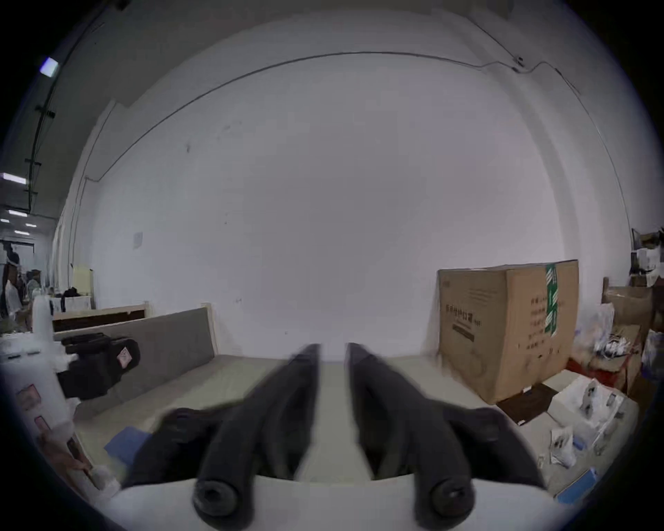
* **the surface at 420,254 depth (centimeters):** 107.3
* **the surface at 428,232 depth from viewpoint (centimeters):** 106.9
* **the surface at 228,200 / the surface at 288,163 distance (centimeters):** 50.6
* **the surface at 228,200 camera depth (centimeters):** 123.6
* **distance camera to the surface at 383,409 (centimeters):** 5.6
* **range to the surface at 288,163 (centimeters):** 119.1
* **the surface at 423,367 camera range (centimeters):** 86.1
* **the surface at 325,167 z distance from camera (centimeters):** 115.8
